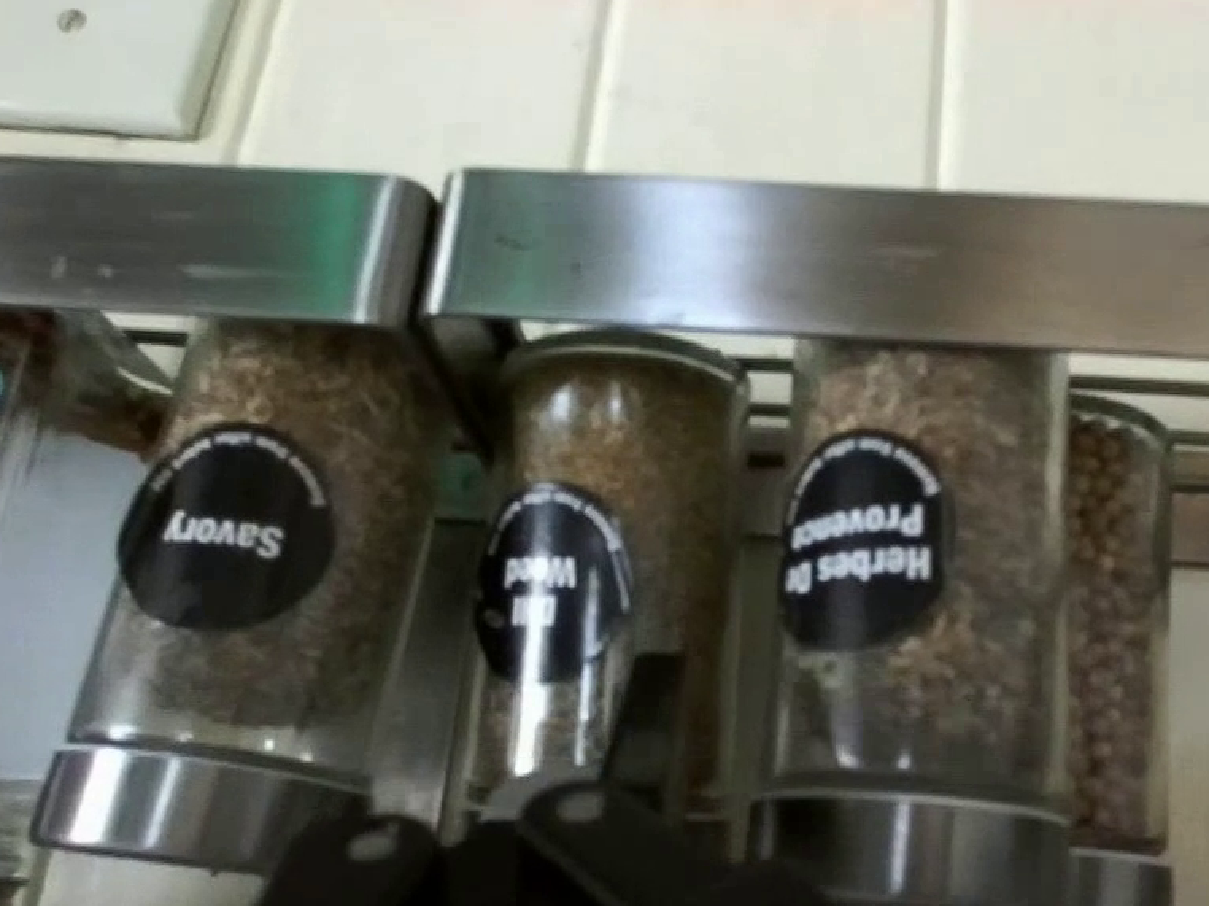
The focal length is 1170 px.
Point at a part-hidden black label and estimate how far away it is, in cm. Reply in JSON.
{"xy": [227, 533], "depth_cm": 16.7}
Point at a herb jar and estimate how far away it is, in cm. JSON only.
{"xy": [285, 501], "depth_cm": 17.0}
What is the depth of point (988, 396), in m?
0.17
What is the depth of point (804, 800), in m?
0.16
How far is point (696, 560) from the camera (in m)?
0.19
